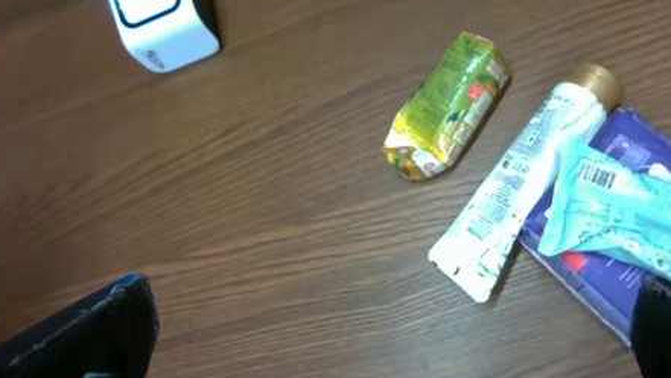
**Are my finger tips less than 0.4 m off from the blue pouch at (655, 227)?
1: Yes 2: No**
1

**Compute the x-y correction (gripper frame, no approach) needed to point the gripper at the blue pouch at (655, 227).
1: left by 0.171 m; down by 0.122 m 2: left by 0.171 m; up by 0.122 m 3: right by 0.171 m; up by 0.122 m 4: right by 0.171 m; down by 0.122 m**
4

